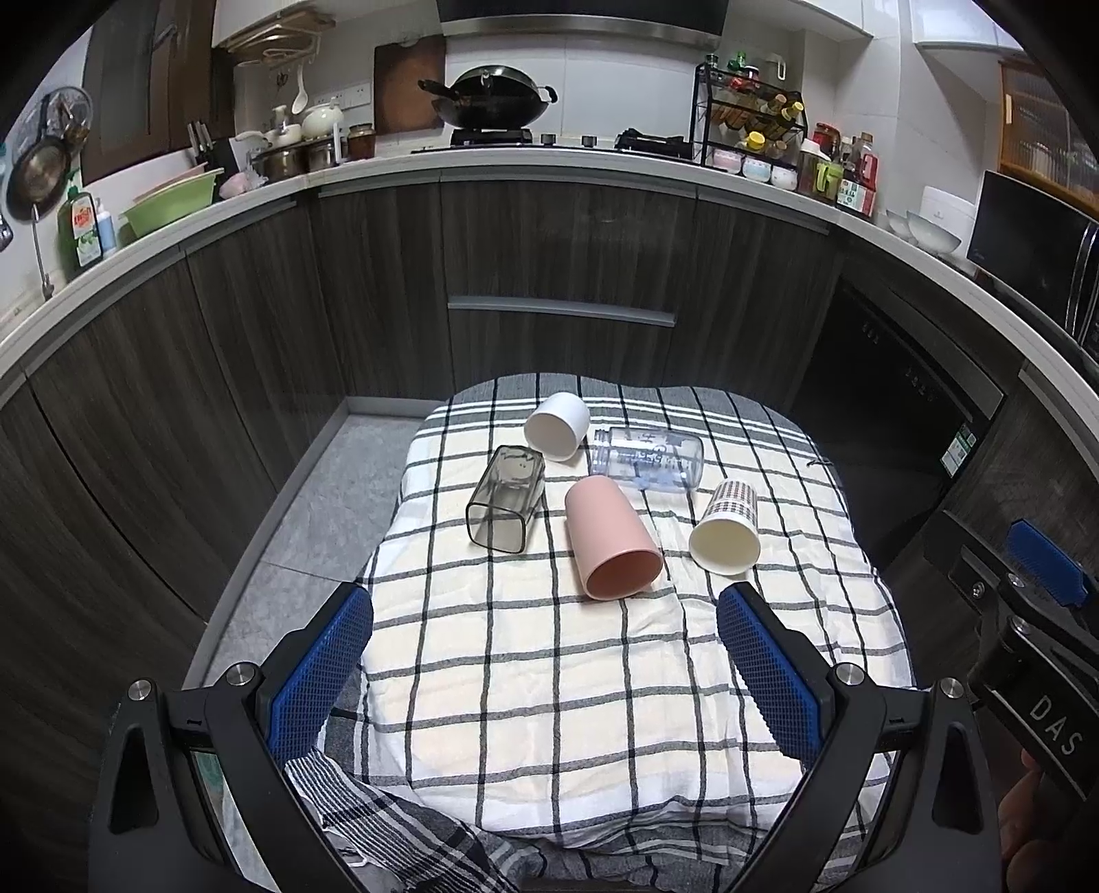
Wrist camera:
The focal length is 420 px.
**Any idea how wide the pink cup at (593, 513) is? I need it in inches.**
2.6 in

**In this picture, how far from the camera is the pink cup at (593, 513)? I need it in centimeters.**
37.9 cm

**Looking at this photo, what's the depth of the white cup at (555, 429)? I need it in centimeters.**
48.5 cm

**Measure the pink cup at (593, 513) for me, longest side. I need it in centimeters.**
11.9 cm

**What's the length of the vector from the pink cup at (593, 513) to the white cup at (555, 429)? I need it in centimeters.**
13.9 cm

